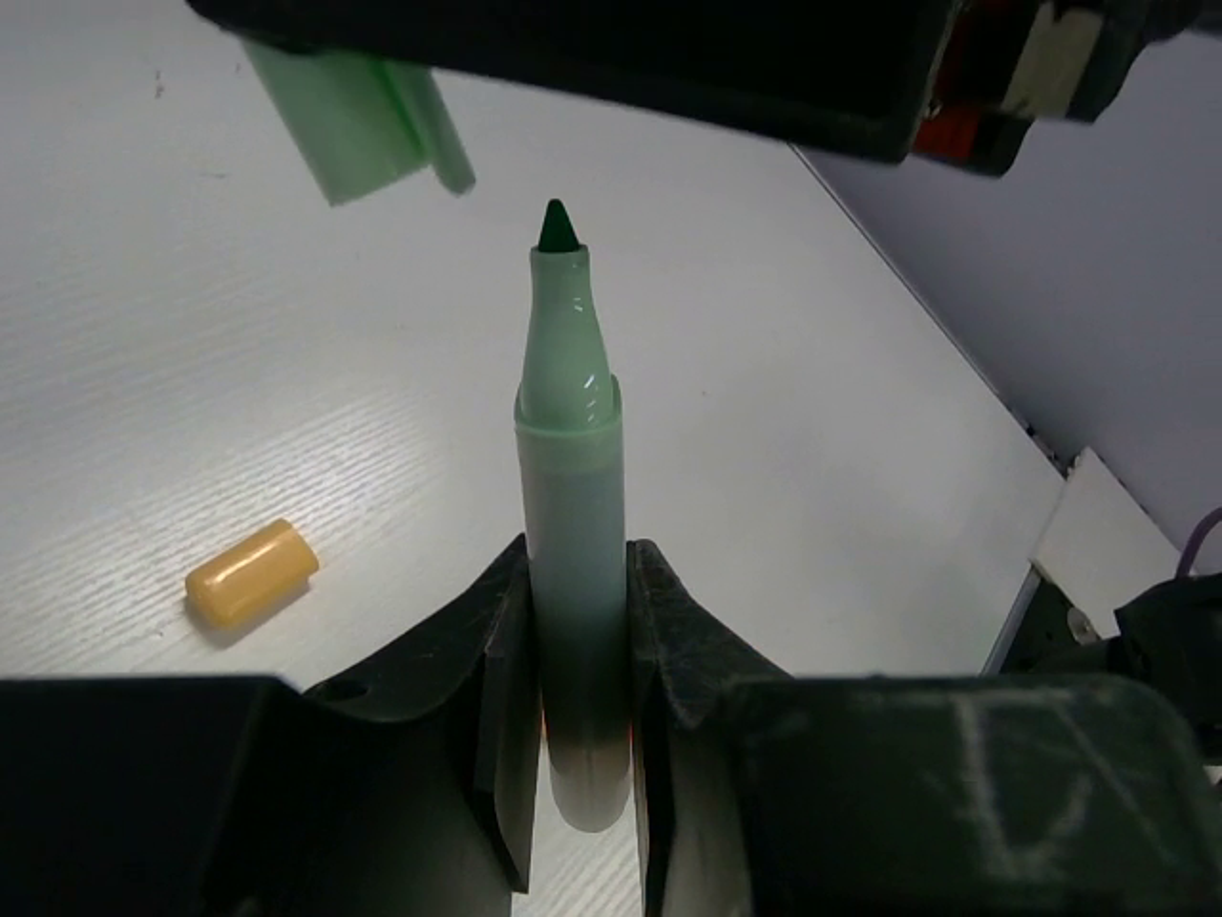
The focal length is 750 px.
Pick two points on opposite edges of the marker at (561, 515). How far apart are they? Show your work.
Physical span ≈ 1.4 cm
Opposite edges: (526, 517), (623, 514)
Span in pixels = √((623 − 526)² + (517 − 514)²) = 97 px
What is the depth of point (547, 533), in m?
0.103
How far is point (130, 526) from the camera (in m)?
0.261
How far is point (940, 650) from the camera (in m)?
0.448
